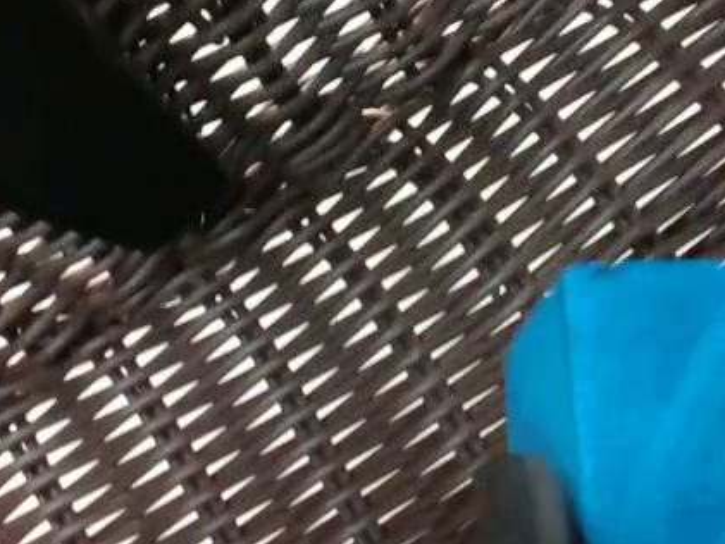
The point at (88, 174) or the point at (324, 234), farther from camera?

point at (324, 234)

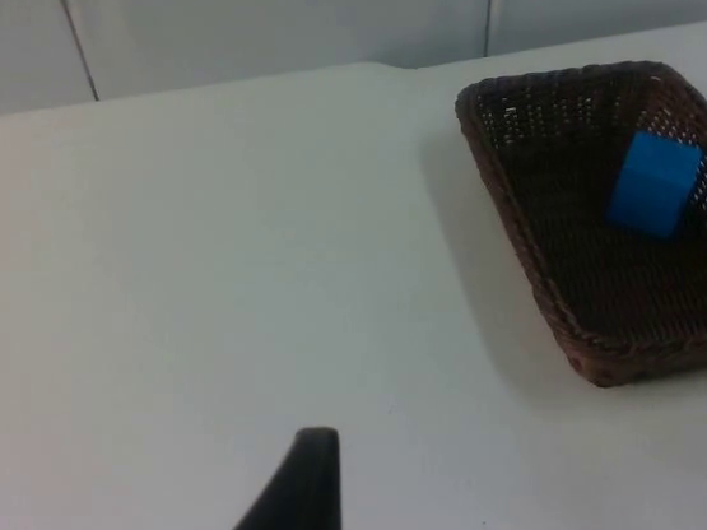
The point at (577, 311) or the point at (350, 112), farther from camera?

point at (350, 112)

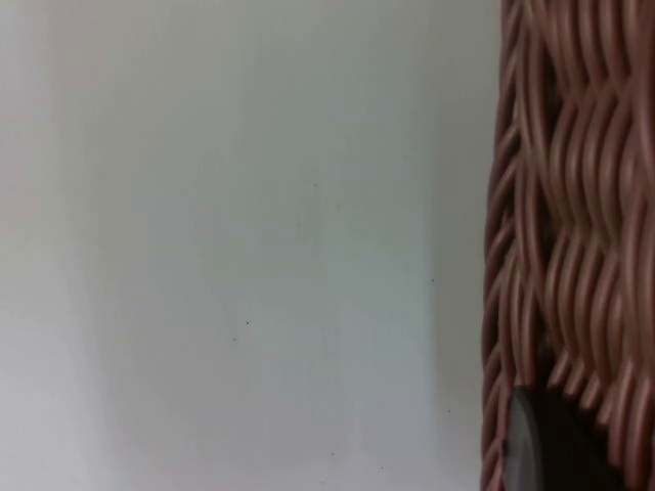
The point at (57, 313) or the point at (427, 461), farther from camera?

point at (427, 461)

